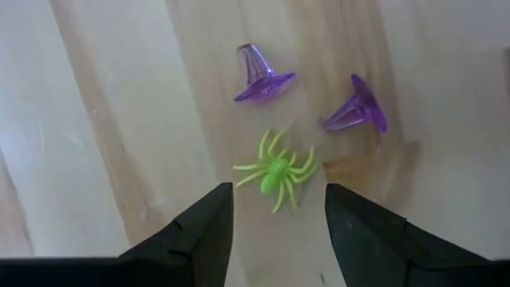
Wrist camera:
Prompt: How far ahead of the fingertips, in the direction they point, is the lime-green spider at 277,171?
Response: 0.5 in.

